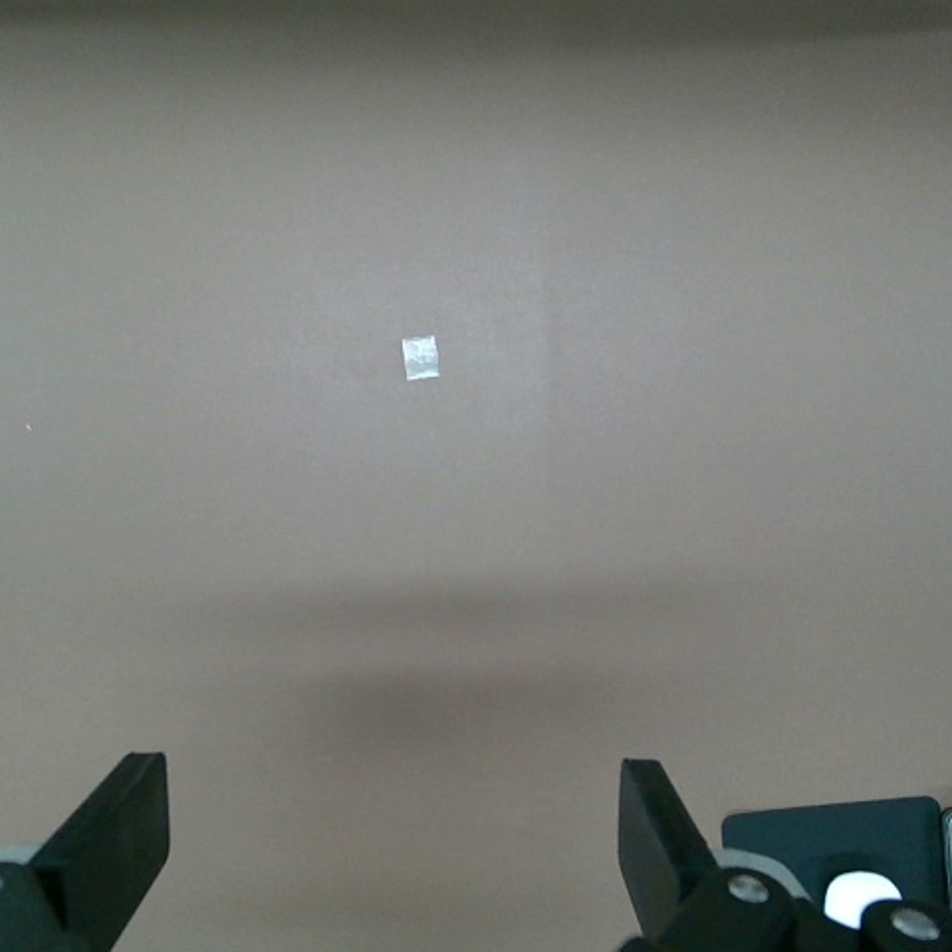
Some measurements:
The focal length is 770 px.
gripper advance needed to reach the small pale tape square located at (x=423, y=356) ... 40.6 cm
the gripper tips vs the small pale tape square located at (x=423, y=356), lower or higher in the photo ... lower
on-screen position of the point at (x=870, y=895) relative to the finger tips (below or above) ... below
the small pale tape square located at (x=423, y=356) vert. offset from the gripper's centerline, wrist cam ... up 12.0 cm
